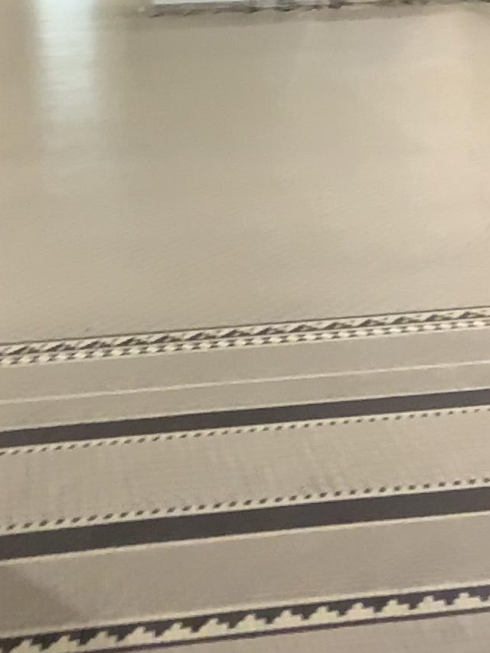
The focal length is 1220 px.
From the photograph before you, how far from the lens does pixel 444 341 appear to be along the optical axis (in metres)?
4.23

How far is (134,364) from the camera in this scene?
4073 millimetres

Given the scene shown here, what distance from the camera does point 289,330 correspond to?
4337 millimetres

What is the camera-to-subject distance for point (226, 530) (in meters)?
3.05

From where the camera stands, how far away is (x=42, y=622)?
2.70m

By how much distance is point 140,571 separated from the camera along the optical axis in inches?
114

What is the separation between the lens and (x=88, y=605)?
2760 millimetres

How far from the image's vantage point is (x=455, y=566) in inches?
114

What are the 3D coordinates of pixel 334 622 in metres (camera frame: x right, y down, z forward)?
(0.19, 0.63, 2.69)

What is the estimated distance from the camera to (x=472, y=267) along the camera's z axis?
4780 millimetres
